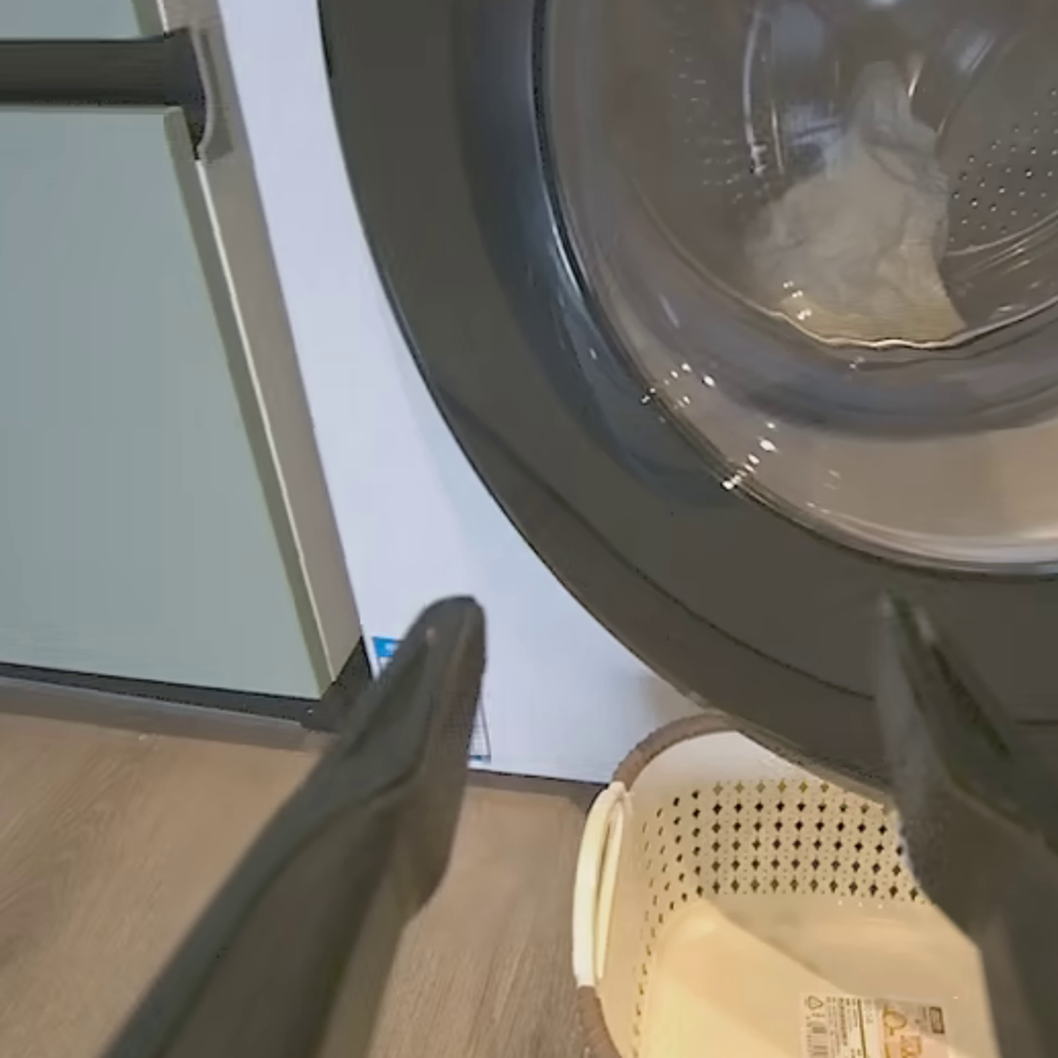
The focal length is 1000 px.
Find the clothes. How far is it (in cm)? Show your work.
Pixel: (860, 244)
Edges: (756, 217), (950, 195)
Size in the image = √((950 - 756)² + (217 - 195)²) = 195 px
True size ≈ 8.9 cm
Depth = focal length × true size / size in the image = 1000 × 8.9 / 195 = 45.6 cm
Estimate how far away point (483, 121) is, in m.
0.425
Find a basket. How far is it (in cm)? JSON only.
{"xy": [768, 797], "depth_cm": 60.7}
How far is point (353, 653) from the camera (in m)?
0.691
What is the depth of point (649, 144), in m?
0.452
